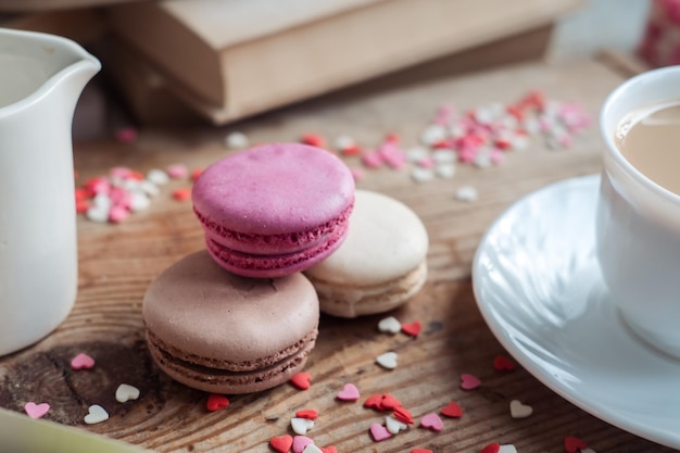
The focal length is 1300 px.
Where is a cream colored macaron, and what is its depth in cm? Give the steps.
Location: (374, 260)
Edges: (335, 315), (408, 208)
Size in the image = sqrt((408 - 335)^2 + (315 - 208)^2) = 130 px
Real size: about 3.7 cm
Distance = focal length * real size / size in the image = 1300 * 3.7 / 130 = 37.0 cm
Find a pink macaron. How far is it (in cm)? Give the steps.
Location: (274, 209)
Edges: (201, 224), (353, 191)
Size in the image = sqrt((353 - 201)^2 + (224 - 191)^2) = 156 px
Real size: about 4.1 cm
Distance = focal length * real size / size in the image = 1300 * 4.1 / 156 = 34.2 cm
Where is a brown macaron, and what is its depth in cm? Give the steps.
Location: (229, 327)
Edges: (142, 314), (316, 336)
Size in the image = sqrt((316 - 142)^2 + (336 - 314)^2) = 175 px
Real size: about 4.6 cm
Distance = focal length * real size / size in the image = 1300 * 4.6 / 175 = 34.2 cm
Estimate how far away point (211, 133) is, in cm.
45.8
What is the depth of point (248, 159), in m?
0.359
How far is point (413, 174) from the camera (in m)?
0.436
